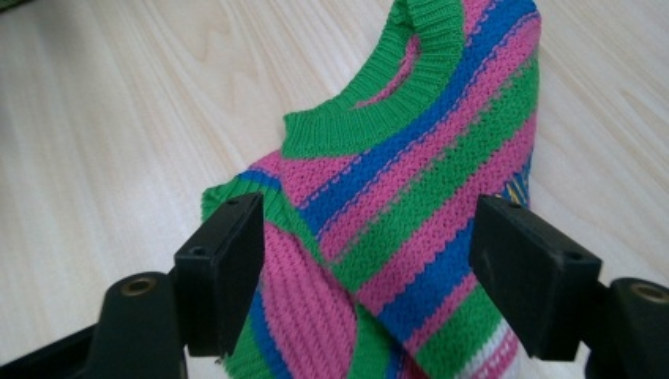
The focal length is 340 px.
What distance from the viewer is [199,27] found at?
21.0 centimetres

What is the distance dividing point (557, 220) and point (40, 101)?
295mm

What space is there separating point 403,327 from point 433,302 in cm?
1.5

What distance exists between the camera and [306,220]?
0.149 meters

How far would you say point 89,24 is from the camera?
21.9cm

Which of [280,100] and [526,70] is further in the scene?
[280,100]

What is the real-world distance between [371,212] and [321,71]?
3.53 inches

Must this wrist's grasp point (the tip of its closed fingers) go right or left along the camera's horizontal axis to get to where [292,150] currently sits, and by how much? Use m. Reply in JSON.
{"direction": "left", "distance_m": 0.028}

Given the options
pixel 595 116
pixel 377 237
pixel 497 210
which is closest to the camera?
pixel 497 210

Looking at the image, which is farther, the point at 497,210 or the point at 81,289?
the point at 81,289

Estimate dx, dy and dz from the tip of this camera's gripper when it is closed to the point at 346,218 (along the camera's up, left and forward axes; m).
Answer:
(-0.004, 0.003, 0.040)

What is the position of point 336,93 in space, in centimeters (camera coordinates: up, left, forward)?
(5.3, -0.2, 18.8)

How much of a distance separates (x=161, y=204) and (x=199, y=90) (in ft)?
0.225

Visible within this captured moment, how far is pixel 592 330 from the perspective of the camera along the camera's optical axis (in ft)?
0.219

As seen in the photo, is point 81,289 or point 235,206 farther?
point 81,289

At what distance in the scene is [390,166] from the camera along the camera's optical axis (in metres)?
0.154

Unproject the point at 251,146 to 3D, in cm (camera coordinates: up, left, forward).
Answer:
(2.4, 4.4, 18.5)

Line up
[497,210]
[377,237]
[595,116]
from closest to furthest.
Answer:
[497,210], [377,237], [595,116]

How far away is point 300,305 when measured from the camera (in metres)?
0.152

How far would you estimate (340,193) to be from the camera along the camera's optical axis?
15.5cm

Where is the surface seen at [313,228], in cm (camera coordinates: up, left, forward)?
(-1.6, 0.9, 14.8)

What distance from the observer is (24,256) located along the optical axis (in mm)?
180

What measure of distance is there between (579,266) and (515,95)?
10.6 cm

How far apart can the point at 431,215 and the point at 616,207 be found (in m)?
0.091

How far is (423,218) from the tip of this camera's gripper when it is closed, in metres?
0.047

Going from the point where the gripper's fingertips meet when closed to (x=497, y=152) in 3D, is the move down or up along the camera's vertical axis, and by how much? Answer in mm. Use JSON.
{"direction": "up", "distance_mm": 25}

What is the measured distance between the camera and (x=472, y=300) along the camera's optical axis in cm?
13.2
